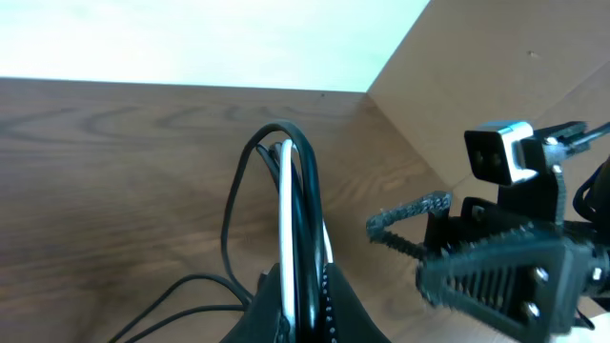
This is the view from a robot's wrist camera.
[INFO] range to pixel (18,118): 40.7 centimeters
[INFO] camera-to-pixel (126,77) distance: 53.6 centimeters
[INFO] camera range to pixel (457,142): 84.2 centimeters
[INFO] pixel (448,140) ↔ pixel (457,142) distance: 2.4 centimeters
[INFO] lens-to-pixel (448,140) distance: 85.9 centimeters
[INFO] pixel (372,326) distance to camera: 6.2 centimeters
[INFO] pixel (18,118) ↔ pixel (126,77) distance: 17.3 centimeters
